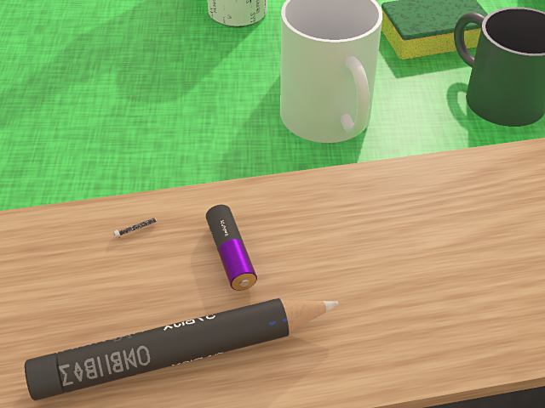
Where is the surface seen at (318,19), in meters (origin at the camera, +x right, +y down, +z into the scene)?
(0.042, -0.172, 0.722)

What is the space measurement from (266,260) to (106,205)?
0.326ft

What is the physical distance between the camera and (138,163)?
703 millimetres

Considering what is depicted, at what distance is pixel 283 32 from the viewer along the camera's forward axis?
67.3 cm

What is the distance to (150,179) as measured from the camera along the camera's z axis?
0.69m

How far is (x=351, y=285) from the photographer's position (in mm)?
403

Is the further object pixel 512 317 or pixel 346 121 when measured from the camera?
pixel 346 121

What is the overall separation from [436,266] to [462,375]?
0.216ft

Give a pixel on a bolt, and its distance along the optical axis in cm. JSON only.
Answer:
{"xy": [134, 228], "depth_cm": 42.6}

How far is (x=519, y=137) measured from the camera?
72.8 cm

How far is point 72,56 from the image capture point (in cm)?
81.5

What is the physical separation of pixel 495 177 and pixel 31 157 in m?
0.43

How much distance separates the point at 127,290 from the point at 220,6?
50.4 cm

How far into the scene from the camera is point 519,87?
0.70 metres

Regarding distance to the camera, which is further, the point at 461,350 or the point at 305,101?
the point at 305,101

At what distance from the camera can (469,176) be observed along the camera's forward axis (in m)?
0.46

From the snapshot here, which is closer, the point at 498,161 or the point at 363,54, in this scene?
the point at 498,161

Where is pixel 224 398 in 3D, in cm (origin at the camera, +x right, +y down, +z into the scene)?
(-2.2, 8.9, 35.8)
